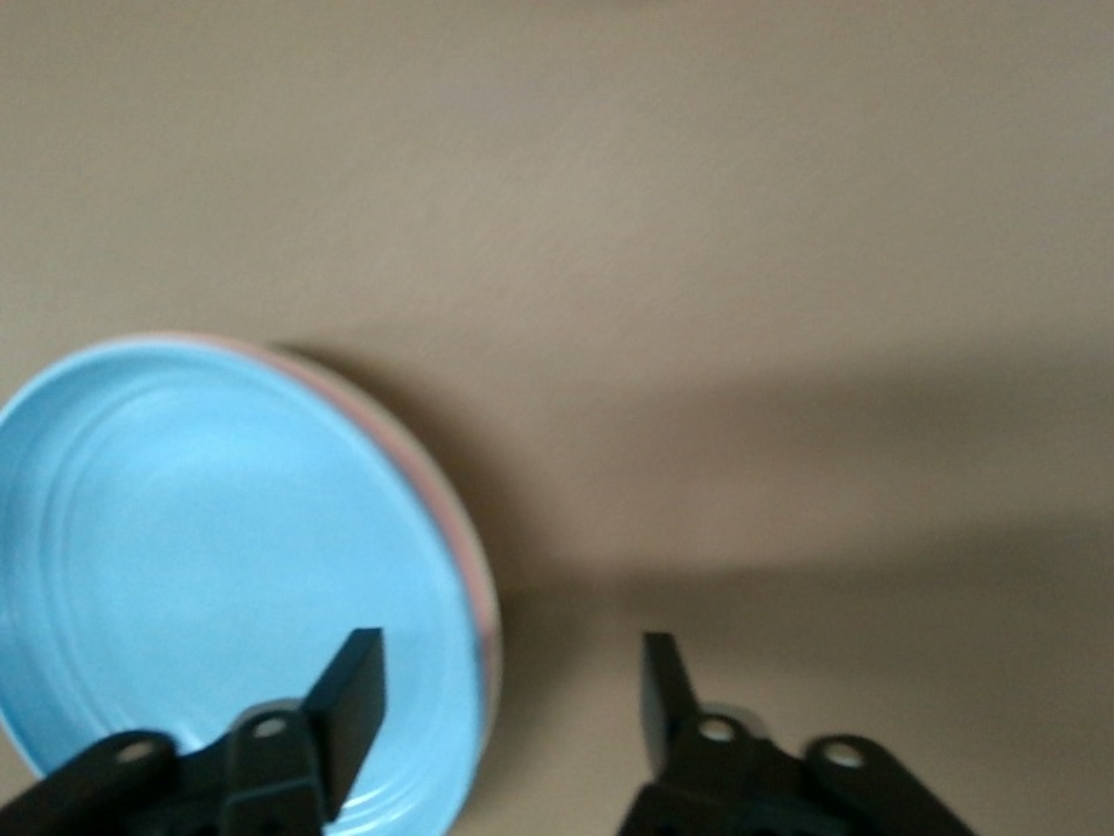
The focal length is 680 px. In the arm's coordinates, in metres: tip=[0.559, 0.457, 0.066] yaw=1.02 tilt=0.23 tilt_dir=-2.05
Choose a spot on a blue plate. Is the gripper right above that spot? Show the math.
Blue plate: at (209, 559)
Where the gripper would land: (574, 567)
Gap right in the picture: about -0.135 m
Gap up in the picture: about -0.001 m
Picture right, in the arm's axes = (cos(yaw), sin(yaw)) = (cos(1.02), sin(1.02)) = (0.523, 0.852)
Picture up, in the arm's axes = (-sin(yaw), cos(yaw)) = (-0.852, 0.523)
Move = gap right * picture right + gap up * picture up = -0.135 * (0.523, 0.852) + (-0.001) * (-0.852, 0.523) = (-0.070, -0.116) m
New position = tip + move = (0.559, 0.457) + (-0.070, -0.116) = (0.489, 0.341) m
Distance to move = sqrt((-0.070)^2 + (-0.116)^2) = 0.135 m
Lined up (within 0.02 m)? 0.135 >= 0.02, so no
